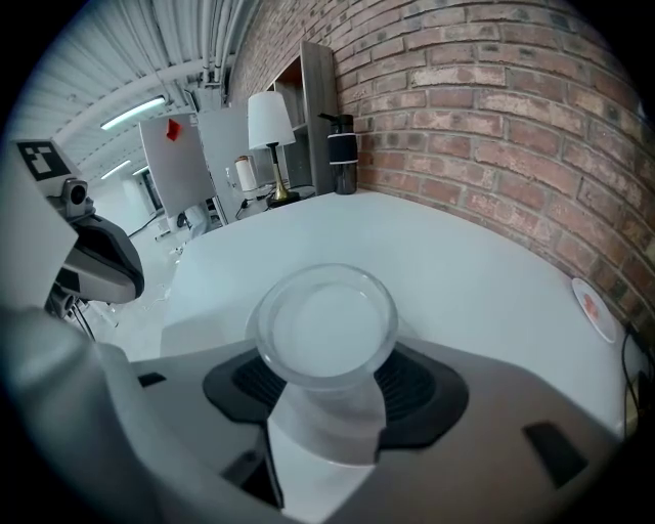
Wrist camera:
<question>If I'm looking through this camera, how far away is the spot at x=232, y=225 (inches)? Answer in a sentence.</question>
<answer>Seen from the camera, the spot at x=232, y=225 lies at a depth of 14.4 inches.</answer>
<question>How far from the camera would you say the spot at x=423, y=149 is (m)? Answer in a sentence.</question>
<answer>Looking through the camera, the spot at x=423, y=149 is about 0.318 metres away.</answer>
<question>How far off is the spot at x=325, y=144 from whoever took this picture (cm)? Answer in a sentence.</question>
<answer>The spot at x=325, y=144 appears at a camera distance of 48.0 centimetres.</answer>
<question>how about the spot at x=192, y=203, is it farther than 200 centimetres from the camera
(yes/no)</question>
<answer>no</answer>
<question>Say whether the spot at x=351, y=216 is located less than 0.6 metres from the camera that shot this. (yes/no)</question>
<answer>yes</answer>
